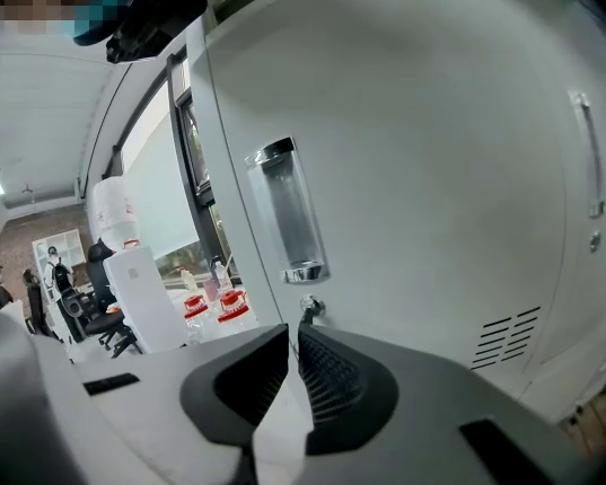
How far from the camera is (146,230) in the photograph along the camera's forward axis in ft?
5.207

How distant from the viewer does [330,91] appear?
3.60 inches

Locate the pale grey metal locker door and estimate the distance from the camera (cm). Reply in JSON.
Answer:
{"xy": [438, 186], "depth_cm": 8.7}

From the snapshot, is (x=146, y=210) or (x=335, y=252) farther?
(x=146, y=210)

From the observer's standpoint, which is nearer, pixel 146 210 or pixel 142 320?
pixel 142 320

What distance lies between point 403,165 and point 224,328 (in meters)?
0.658

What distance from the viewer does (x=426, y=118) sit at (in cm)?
7.8

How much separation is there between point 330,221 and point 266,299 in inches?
3.66

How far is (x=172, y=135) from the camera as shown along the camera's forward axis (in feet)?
3.606

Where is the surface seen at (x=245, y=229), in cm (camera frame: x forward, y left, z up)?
(14.0, 4.9, 1.1)

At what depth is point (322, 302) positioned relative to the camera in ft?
0.441

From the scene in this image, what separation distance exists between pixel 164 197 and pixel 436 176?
6.166 feet

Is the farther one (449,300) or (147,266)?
(147,266)

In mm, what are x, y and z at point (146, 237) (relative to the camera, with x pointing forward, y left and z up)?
(1628, 1912, 67)

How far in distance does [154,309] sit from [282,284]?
110.8 cm

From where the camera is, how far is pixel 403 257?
0.345ft

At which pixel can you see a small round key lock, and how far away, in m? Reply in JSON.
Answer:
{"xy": [310, 305], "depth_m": 0.135}

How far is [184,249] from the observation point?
4.440 feet

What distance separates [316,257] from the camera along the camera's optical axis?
125 mm
